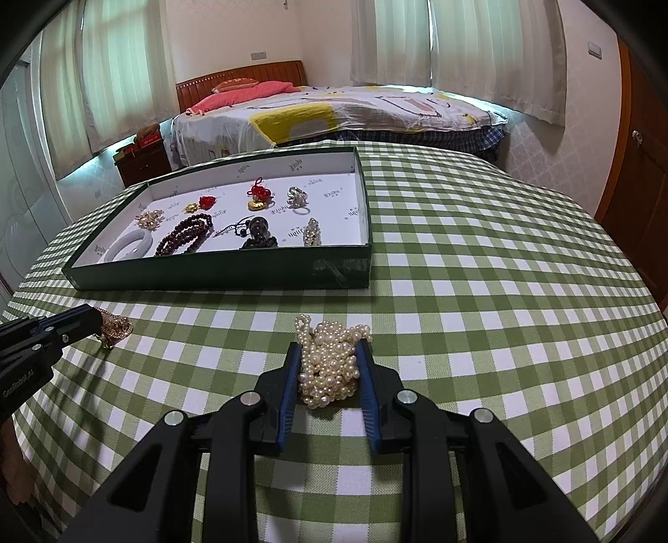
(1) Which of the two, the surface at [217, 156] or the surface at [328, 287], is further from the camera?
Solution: The surface at [217, 156]
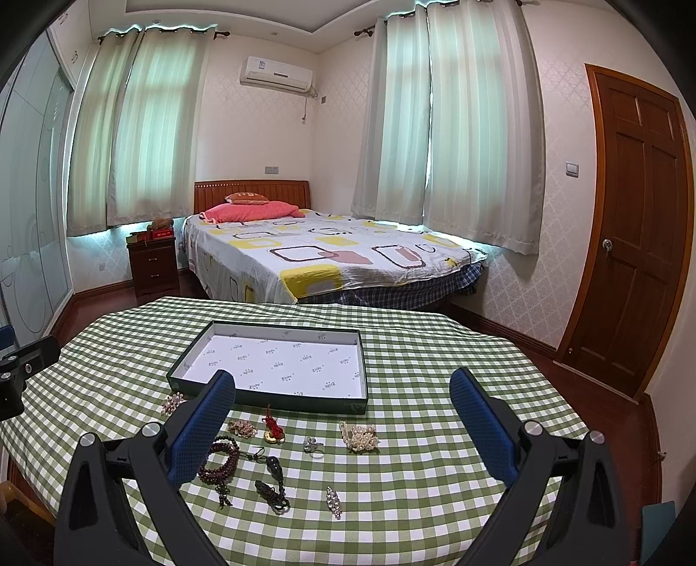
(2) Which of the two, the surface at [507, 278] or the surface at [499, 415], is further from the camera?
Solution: The surface at [507, 278]
